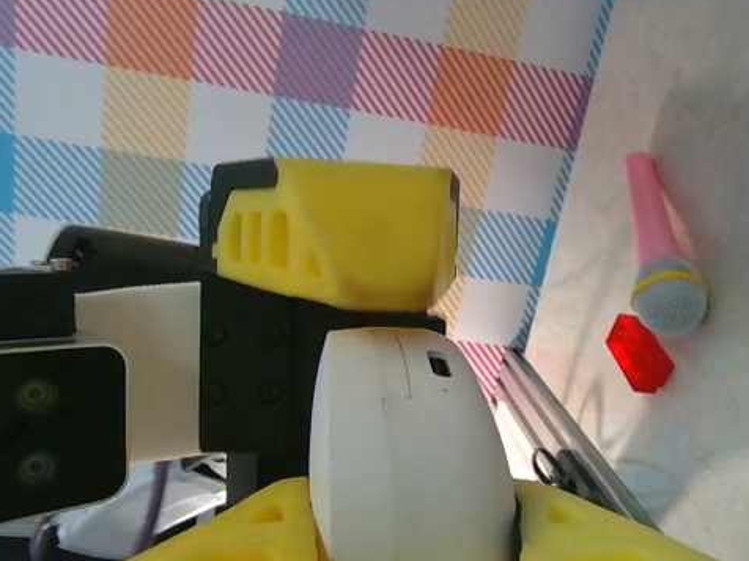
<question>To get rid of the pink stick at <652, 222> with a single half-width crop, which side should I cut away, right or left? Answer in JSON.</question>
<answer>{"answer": "right"}</answer>
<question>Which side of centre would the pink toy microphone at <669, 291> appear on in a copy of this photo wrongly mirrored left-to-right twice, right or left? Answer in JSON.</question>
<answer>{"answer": "right"}</answer>
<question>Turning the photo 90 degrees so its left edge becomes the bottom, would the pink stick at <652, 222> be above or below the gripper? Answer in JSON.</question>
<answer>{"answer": "above"}</answer>
